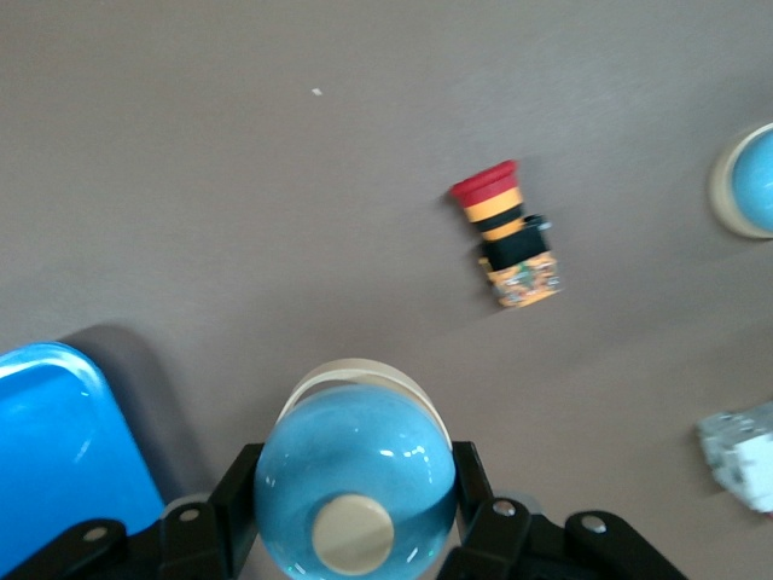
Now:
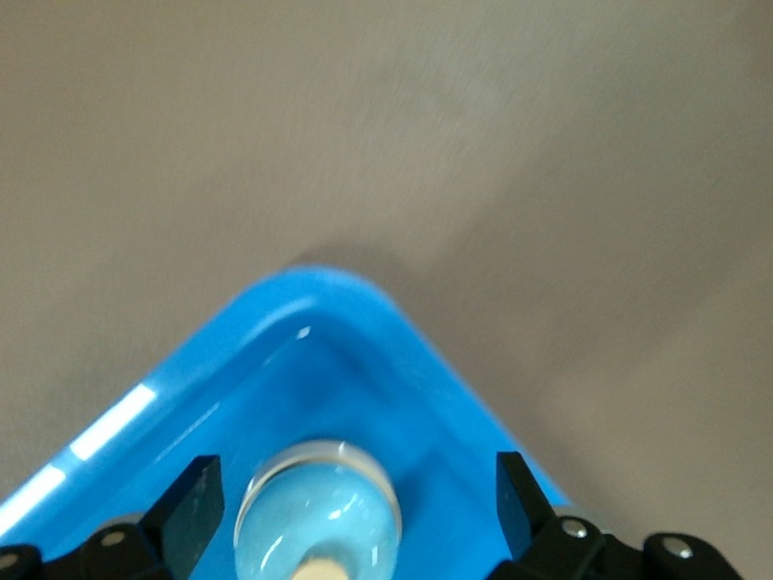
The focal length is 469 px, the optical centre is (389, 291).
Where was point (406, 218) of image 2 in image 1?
[161, 324]
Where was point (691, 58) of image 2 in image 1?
[390, 286]
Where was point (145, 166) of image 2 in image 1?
[18, 242]
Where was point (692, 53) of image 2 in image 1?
[392, 283]
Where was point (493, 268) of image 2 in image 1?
[207, 374]
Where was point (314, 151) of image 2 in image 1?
[117, 266]
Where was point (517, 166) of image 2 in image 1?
[242, 317]
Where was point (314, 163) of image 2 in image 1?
[115, 273]
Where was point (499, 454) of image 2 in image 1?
on the gripper
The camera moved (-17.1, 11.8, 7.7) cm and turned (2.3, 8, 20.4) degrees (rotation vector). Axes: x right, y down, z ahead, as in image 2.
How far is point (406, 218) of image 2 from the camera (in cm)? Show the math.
Match in image 1: (161, 324)
Lens distortion: small
Corrected for the turn = (161, 324) rotated by (-2.3, -8, -20.4) degrees = (105, 443)
Shift in x = 105 - 406 = -301 px
Pixels from centre = 105 - 389 = -284 px
Depth = (focal length × move right - pixels from centre × move ahead) / shift = (469 × (-17.1) - (-284) × 7.7) / (-301) = (-8019.9 - (-2186.8)) / (-301) = -5833.1 / (-301) = 19.4 cm
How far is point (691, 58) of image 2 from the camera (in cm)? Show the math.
Match in image 1: (390, 286)
Lens distortion: small
Corrected for the turn = (390, 286) rotated by (-2.3, -8, -20.4) degrees = (327, 316)
Shift in x = 327 - 691 = -364 px
Pixels from centre = 327 - 389 = -62 px
Depth = (focal length × move right - pixels from centre × move ahead) / shift = (469 × (-17.1) - (-62) × 7.7) / (-364) = (-8019.9 - (-477.4)) / (-364) = -7542.5 / (-364) = 20.7 cm
